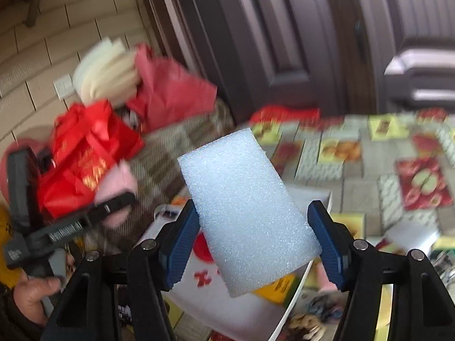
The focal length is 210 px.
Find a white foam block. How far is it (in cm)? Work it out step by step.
Position in the image: (249, 214)
Opposite edges: (202, 230), (286, 191)
Span in pixels = √((286 - 202)² + (230 - 191)²) = 93 px
Real span ≈ 4.7 cm
Depth = focal length × real span / span in pixels = 210 × 4.7 / 93 = 10.6 cm
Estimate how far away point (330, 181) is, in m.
0.457
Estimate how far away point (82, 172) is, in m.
0.416
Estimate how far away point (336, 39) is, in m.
0.697
